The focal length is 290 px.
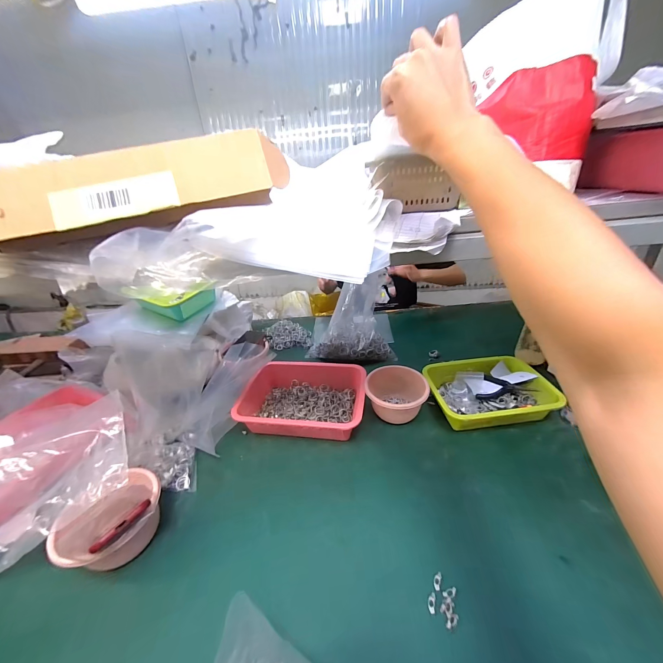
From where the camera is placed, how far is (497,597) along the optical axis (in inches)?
16.19

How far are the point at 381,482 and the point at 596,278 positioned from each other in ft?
1.74

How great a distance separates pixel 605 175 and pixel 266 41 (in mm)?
1868

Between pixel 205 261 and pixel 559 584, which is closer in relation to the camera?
pixel 205 261

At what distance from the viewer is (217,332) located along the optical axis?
0.92 metres

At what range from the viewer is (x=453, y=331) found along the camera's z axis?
3.867ft

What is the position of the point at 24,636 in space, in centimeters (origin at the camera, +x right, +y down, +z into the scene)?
(-46.0, 45.7, 42.8)

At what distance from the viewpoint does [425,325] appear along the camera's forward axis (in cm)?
124.3

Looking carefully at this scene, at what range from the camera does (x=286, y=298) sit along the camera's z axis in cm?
204.1

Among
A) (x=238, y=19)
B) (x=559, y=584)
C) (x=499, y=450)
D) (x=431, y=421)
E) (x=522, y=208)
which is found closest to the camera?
(x=522, y=208)

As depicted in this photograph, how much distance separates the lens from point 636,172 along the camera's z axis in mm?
436

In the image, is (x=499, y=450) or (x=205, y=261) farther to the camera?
(x=499, y=450)

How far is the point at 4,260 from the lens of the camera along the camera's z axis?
1.162 feet

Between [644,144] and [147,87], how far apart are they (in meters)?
2.27

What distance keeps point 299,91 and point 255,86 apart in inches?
9.79

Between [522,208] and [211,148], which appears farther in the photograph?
[211,148]

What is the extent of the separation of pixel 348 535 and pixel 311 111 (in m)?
2.04

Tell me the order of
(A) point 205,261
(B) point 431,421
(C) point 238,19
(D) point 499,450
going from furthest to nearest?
(C) point 238,19
(B) point 431,421
(D) point 499,450
(A) point 205,261

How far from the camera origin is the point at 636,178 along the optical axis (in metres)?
0.44

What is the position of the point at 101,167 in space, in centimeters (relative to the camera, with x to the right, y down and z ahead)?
(-28.3, -20.2, 35.1)

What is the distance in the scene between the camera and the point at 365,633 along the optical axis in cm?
41.4

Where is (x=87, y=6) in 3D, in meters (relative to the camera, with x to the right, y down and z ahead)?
(-0.556, -0.741, 0.653)

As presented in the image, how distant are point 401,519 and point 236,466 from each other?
1.172 feet
